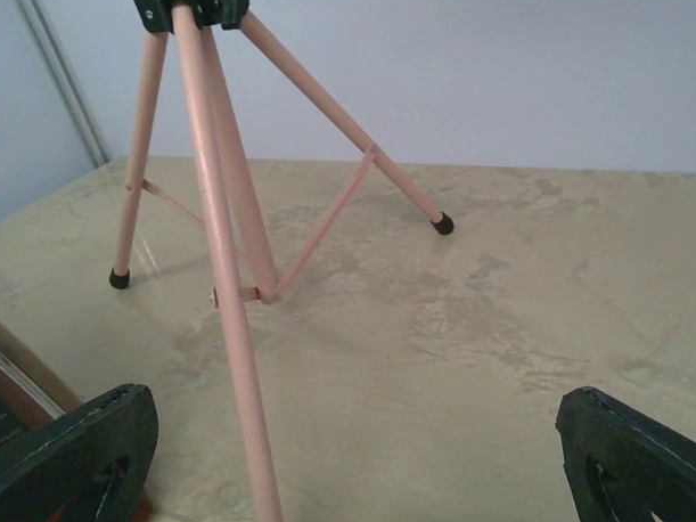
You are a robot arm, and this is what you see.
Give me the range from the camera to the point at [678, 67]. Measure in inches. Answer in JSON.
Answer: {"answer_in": 18.6}
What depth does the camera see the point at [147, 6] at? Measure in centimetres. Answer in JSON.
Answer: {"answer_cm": 25.4}
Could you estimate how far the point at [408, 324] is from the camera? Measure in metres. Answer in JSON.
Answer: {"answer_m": 0.377}
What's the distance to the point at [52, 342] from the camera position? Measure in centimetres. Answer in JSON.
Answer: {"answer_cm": 42.0}
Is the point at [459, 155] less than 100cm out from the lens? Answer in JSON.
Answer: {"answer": true}
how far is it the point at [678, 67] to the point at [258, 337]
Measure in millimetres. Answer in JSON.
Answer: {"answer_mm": 523}
